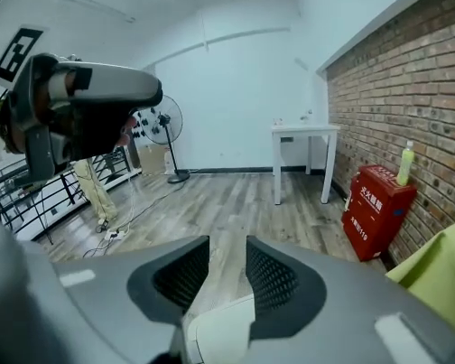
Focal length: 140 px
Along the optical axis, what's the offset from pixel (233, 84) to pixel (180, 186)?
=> 0.42 metres
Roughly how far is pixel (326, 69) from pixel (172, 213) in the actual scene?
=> 2.48 metres
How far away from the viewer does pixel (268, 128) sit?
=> 1.79 metres
